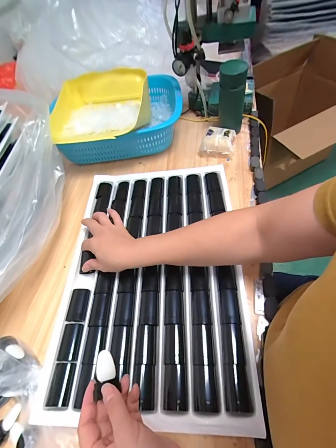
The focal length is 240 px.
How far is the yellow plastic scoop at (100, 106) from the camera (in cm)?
66.7
